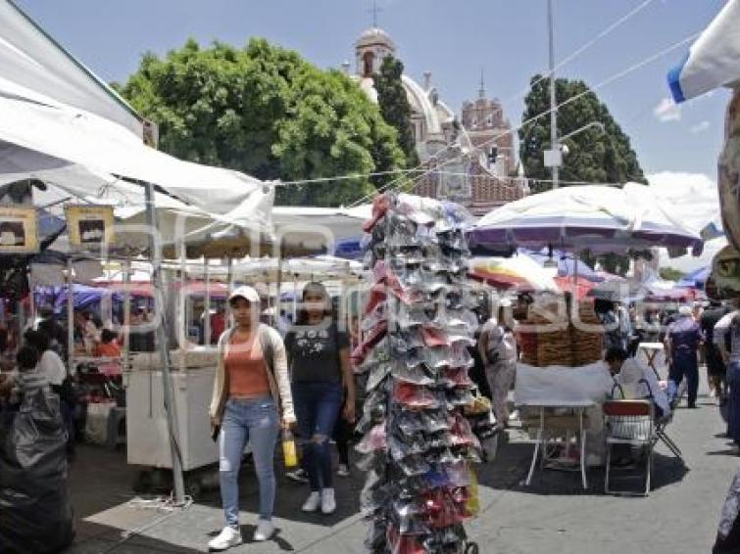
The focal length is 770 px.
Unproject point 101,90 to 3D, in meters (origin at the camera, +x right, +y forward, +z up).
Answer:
(-1.80, 5.20, 1.25)

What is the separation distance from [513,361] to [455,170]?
28.2m

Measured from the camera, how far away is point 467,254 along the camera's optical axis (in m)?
4.60

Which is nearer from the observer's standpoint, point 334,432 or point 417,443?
point 417,443

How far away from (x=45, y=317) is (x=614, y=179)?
35352 mm

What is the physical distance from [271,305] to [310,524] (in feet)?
39.0

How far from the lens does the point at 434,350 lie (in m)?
4.26

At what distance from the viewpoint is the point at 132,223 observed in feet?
24.0

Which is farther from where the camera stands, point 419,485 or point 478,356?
point 478,356

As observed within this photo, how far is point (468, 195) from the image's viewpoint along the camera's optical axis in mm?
33742

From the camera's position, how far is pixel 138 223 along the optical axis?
732 centimetres

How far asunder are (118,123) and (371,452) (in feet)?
9.40

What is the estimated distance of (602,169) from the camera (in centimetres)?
4057

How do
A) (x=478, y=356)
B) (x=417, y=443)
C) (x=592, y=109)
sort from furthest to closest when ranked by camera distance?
(x=592, y=109) > (x=478, y=356) > (x=417, y=443)

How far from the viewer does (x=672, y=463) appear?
7986 millimetres

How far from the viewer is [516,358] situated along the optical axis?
10.4 metres

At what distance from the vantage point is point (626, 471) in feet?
25.2

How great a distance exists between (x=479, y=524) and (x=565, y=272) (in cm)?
1017

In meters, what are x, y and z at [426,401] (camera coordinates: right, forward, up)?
(0.31, 4.22, -0.68)

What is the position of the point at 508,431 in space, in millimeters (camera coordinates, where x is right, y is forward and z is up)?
(1816, 10139, -2028)

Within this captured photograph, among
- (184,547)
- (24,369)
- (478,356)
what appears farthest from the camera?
(478,356)

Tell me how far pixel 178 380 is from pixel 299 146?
764 inches

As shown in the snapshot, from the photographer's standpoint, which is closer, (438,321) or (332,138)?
(438,321)
